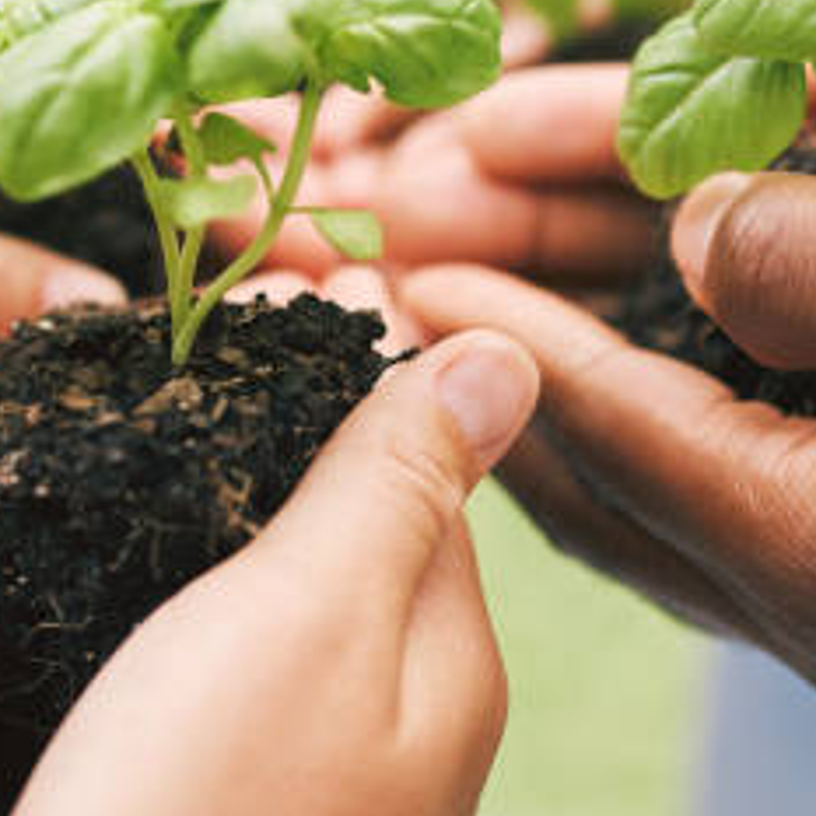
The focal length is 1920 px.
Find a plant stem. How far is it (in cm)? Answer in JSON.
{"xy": [264, 232], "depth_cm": 33.3}
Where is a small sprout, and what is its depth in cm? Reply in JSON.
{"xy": [145, 75], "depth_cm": 28.6}
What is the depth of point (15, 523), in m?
0.31
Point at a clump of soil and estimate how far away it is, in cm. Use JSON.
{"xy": [103, 492], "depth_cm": 30.5}
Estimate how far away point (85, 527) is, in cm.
30.7
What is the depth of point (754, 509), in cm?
34.4
